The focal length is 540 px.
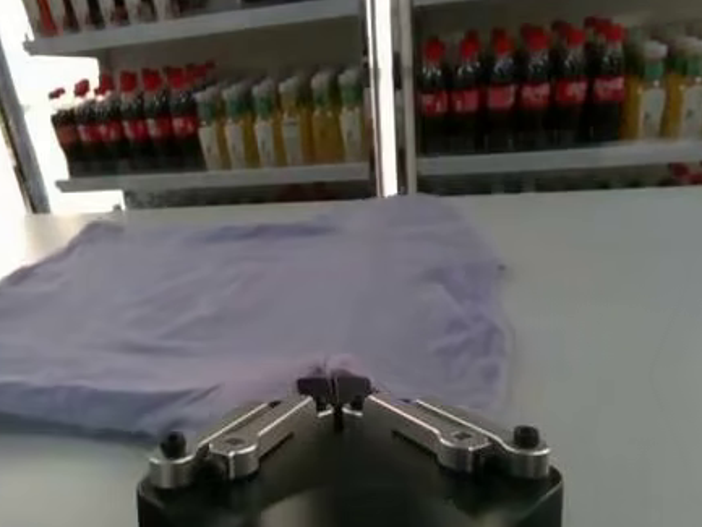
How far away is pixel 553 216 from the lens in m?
0.650

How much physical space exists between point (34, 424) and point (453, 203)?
21.36 inches

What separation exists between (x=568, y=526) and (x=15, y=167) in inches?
59.10

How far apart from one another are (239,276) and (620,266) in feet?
1.238

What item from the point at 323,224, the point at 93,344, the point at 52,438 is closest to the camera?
the point at 52,438

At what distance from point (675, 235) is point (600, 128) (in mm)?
664

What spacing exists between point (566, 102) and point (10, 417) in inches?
44.20

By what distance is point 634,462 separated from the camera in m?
0.307

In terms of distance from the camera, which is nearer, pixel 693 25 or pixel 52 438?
pixel 52 438

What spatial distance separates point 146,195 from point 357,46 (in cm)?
78.3

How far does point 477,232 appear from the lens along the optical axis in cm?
62.0

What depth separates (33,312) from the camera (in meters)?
0.533

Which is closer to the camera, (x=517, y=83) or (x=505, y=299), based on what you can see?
(x=505, y=299)

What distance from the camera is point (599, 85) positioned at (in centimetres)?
111.6

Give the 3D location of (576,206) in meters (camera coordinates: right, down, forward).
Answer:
(0.273, -0.069, 0.670)

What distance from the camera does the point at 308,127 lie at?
127.4 cm

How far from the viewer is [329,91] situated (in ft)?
4.067

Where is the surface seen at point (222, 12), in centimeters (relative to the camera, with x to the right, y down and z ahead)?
(-29.2, -57.1, 120.8)

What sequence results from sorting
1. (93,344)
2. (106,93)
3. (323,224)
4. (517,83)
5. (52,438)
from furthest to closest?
(106,93)
(517,83)
(323,224)
(93,344)
(52,438)

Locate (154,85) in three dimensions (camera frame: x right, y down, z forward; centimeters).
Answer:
(-49.7, -45.0, 133.2)

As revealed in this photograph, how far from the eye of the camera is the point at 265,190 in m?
1.534

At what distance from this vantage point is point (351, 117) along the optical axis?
1.231 metres

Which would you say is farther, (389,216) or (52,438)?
(389,216)
